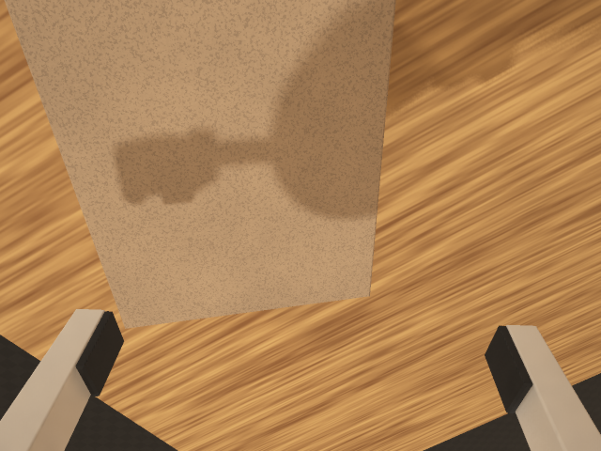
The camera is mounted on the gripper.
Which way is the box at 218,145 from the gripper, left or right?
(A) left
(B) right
(A) left
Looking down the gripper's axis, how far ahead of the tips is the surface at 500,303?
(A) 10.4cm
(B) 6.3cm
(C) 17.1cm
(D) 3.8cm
(C) 17.1cm
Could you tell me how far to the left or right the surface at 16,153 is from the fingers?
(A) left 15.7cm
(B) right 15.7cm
(A) left 15.7cm
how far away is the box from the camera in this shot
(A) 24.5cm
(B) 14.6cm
(B) 14.6cm
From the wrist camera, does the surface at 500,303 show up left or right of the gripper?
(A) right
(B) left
(A) right
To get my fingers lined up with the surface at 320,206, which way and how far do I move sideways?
Right 0.5cm.
